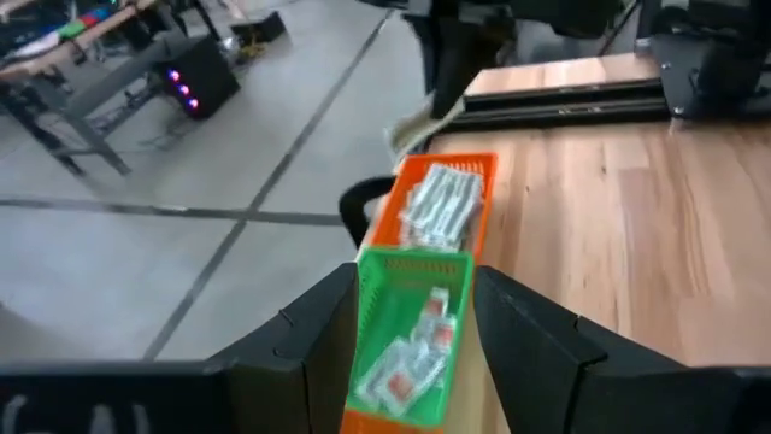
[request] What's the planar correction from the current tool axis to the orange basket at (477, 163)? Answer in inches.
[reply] 3.6 in right; 1.4 in down
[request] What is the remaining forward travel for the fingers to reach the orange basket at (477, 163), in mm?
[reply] 349 mm
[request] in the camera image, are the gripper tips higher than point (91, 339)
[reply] yes
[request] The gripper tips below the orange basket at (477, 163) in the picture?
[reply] yes
